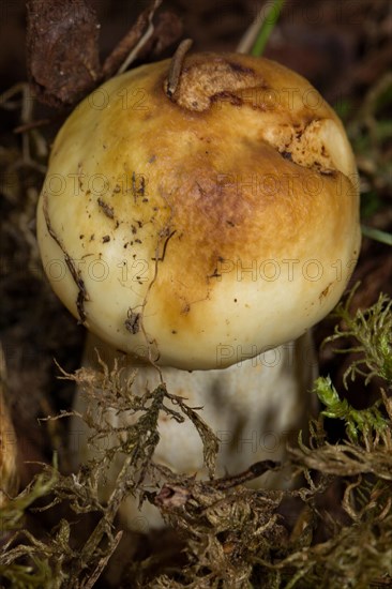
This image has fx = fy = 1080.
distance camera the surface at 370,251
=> 0.187 metres
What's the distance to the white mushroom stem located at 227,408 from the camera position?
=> 0.152 metres
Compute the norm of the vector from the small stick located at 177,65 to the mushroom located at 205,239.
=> 0.024 metres
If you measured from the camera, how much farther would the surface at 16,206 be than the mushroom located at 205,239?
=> 0.066 metres
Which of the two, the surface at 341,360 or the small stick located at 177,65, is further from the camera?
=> the surface at 341,360
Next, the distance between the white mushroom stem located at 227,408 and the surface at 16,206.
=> 0.065 metres
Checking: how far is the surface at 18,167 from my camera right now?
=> 0.188 metres
